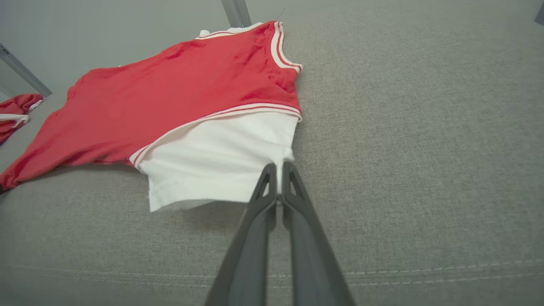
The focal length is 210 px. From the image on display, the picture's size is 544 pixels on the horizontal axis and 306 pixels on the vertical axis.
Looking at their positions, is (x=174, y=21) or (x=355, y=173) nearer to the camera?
(x=355, y=173)

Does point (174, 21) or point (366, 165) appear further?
point (174, 21)

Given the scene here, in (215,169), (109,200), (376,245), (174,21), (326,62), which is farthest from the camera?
(174,21)

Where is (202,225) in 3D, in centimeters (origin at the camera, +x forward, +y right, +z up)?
(16.4, -5.4, -5.8)

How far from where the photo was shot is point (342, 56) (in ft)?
0.817

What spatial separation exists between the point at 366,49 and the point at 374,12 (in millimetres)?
127

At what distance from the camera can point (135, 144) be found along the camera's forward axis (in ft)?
0.720

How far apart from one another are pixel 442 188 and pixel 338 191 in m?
0.070

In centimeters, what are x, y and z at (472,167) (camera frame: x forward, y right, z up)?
(14.4, 14.4, -1.0)

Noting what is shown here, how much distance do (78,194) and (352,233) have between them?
0.933 ft

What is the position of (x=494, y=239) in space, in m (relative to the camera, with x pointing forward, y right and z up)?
(0.119, 0.135, -0.053)

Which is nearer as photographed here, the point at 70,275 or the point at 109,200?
the point at 70,275

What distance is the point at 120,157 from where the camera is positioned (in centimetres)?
21.9

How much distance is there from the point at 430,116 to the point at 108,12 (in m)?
0.930

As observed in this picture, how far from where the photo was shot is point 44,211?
228 mm

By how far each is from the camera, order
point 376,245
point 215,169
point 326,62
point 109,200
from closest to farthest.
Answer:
point 376,245
point 215,169
point 109,200
point 326,62

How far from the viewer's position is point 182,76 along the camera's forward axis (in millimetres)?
299

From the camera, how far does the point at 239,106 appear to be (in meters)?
0.197

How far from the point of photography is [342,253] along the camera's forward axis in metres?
0.135

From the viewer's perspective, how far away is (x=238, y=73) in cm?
25.6

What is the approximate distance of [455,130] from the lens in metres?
0.162

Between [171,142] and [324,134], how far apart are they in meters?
0.137

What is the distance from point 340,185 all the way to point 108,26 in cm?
93.1
